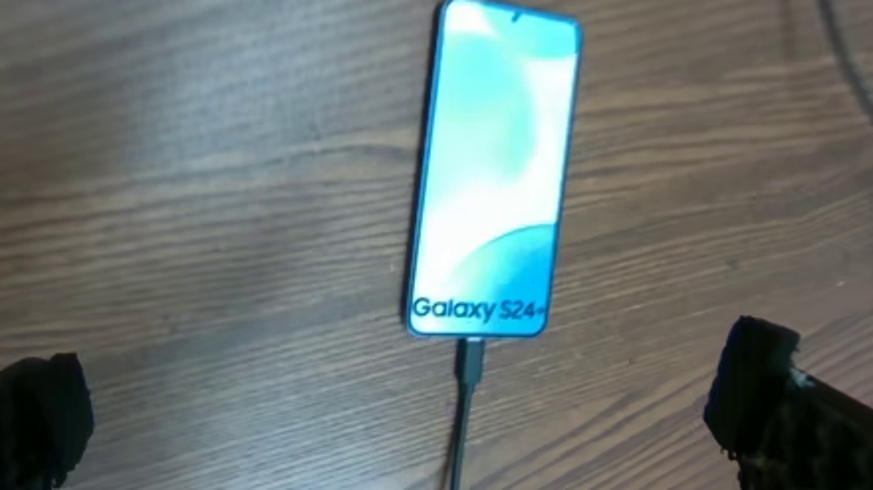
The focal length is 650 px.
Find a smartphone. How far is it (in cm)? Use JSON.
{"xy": [508, 46], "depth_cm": 30.2}
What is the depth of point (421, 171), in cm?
29.8
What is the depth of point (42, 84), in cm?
24.7
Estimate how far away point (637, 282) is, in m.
0.346
